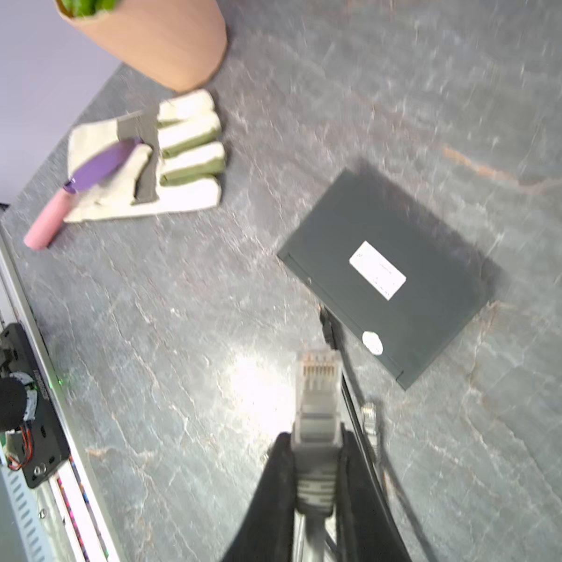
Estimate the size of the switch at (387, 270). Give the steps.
True size ≈ 15.7 cm
Opposite edges: (316, 203), (456, 335)
Size in the image = √((456 - 316)² + (335 - 203)²) = 192 px
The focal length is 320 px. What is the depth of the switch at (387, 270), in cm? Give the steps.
Distance from the camera = focal length × true size / size in the image = 320 × 15.7 / 192 = 26.2 cm
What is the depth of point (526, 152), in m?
0.264
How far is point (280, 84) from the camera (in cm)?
35.2
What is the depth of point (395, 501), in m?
0.265
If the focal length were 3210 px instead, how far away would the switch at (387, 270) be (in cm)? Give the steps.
Distance from the camera = focal length × true size / size in the image = 3210 × 15.7 / 192 = 262.5 cm
